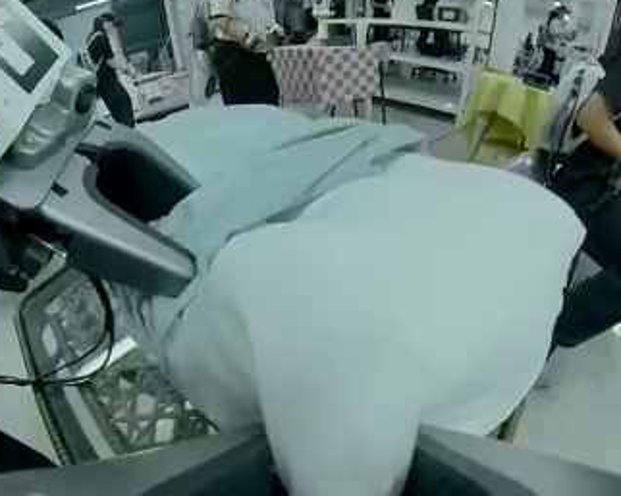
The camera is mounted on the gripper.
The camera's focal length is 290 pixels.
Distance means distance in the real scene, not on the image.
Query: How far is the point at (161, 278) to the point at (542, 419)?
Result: Somewhere around 113.8 centimetres.
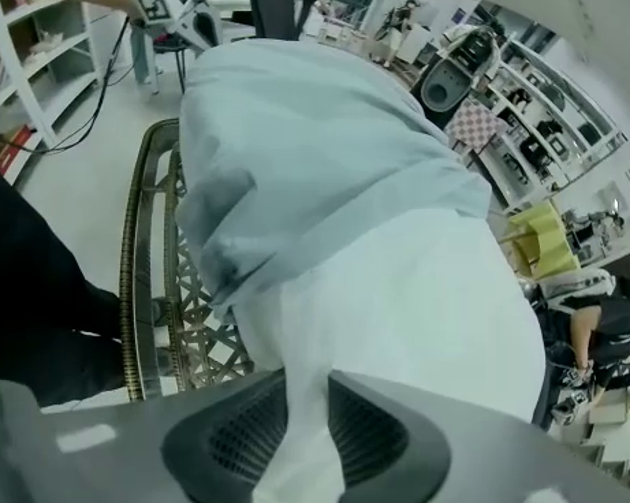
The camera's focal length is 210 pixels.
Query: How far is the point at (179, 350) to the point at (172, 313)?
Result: Somewhere around 4.3 centimetres.
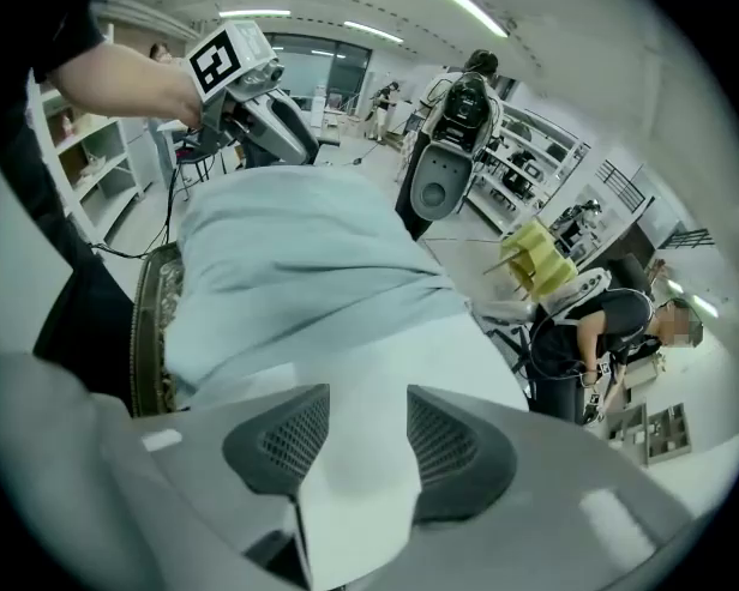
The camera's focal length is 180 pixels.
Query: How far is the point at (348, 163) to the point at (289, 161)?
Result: Somewhere around 289.9 centimetres.
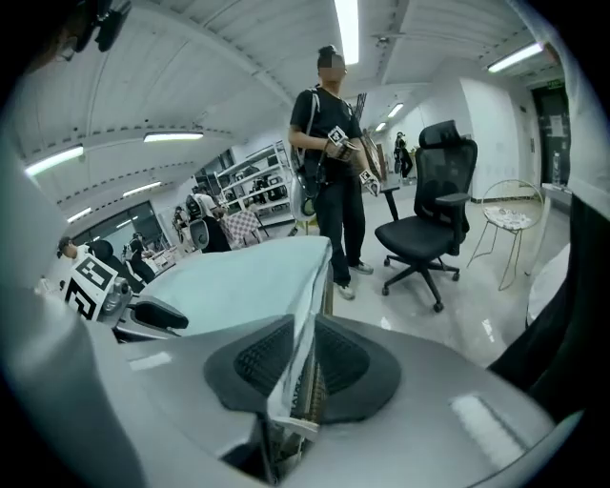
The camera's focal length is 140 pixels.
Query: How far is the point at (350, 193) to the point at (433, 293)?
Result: Somewhere around 93.5 centimetres.
